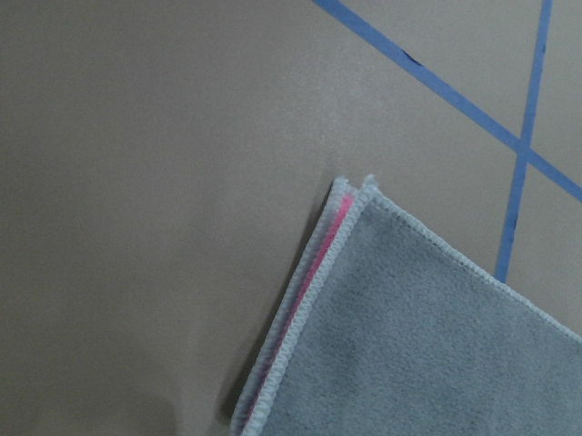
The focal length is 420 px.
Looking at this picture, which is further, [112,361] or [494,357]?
[494,357]

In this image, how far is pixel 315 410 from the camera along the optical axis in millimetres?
171

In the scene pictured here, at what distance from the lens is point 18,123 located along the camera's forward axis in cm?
14.1

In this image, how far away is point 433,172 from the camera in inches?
8.77

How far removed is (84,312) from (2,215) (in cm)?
4.1

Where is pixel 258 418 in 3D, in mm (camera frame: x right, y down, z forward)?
(-12, 74, 158)

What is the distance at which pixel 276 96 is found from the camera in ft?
0.614

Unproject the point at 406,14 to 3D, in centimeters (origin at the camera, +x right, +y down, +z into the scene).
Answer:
(6.3, -11.3, 23.0)

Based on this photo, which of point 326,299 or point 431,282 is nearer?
point 326,299

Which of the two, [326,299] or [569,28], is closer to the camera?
[326,299]

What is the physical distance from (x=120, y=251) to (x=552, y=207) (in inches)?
10.03

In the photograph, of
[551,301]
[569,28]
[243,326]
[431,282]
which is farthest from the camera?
[569,28]

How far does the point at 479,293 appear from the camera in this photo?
0.724 ft

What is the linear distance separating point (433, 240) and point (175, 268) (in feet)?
0.408

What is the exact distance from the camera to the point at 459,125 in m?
0.237

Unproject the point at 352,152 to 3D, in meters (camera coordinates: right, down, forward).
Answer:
(0.029, -0.032, 0.201)

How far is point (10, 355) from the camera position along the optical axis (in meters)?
0.132

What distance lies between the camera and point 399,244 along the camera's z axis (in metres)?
0.200

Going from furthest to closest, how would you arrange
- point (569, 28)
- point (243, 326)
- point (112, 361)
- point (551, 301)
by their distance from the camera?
point (569, 28), point (551, 301), point (243, 326), point (112, 361)

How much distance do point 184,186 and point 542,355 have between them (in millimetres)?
219

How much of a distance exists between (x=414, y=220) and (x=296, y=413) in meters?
0.104

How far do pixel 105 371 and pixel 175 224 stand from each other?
56 millimetres

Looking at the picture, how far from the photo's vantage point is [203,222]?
16.5 cm
